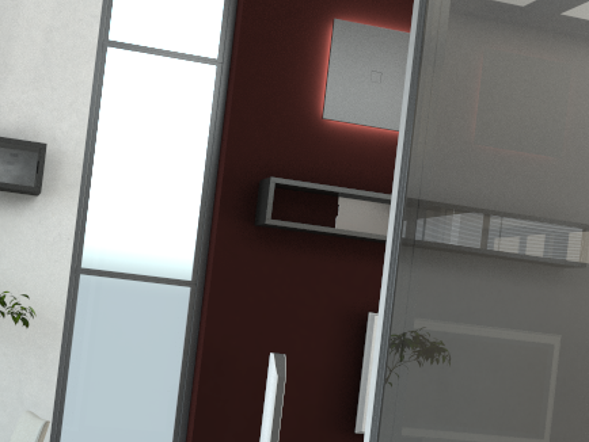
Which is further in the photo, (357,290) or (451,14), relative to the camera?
(357,290)

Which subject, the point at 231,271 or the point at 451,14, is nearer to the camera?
the point at 451,14

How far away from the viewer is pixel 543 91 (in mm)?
2810

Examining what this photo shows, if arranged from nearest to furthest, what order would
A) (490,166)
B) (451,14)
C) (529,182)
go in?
(529,182)
(490,166)
(451,14)

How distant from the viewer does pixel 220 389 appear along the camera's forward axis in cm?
787

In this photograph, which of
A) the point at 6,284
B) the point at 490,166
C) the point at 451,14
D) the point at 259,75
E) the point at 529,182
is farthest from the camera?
the point at 259,75

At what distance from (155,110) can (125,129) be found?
236 millimetres

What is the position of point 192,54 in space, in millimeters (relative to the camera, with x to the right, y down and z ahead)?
(-680, -1104, 8139)

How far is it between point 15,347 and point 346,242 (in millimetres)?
2269

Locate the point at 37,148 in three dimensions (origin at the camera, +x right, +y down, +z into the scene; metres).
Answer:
(-1.54, -0.43, 7.34)

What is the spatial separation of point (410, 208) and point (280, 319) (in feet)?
14.8

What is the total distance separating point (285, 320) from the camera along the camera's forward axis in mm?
8003

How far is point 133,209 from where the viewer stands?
26.2 ft

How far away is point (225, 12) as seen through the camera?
821 cm

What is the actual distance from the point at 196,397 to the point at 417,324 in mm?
4656

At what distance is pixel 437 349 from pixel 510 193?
53cm

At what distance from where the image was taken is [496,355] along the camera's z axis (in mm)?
2855

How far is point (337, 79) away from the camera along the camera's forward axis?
8.12m

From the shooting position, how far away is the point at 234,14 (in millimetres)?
8218

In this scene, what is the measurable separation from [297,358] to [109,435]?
4.39 feet

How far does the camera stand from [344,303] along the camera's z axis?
812 centimetres

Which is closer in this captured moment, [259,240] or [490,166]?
[490,166]

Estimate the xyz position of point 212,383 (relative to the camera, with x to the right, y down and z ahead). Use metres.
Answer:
(-0.54, 1.06, 7.86)
